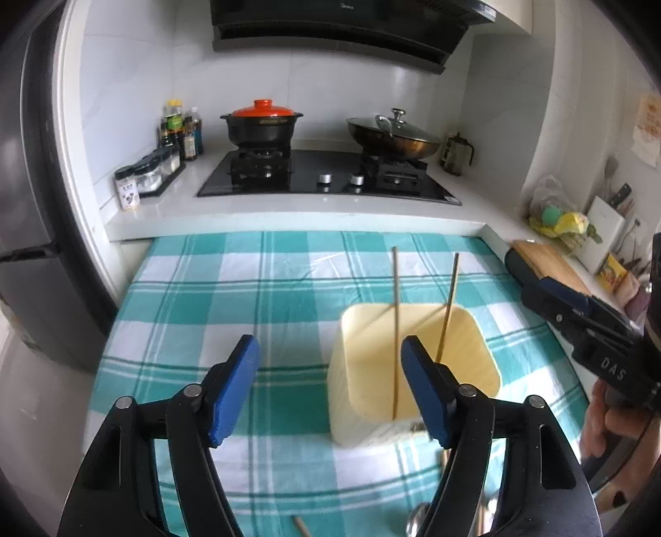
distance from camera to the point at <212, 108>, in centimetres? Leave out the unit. 78.3
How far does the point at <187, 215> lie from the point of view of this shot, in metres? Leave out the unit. 0.496
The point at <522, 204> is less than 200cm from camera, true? yep
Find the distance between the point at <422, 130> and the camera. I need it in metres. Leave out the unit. 0.706
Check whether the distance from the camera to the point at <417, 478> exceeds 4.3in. yep
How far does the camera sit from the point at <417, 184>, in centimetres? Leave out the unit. 75.2
